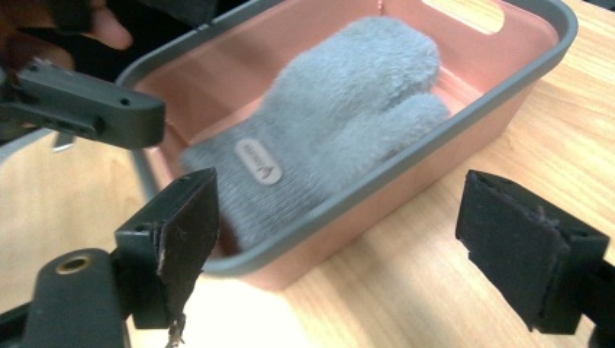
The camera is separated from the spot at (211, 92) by 28 cm.
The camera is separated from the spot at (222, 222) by 18 cm.
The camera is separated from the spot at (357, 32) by 24 cm.
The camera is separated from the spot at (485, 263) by 8 cm.
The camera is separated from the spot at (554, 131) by 25 cm.
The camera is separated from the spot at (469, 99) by 27 cm.
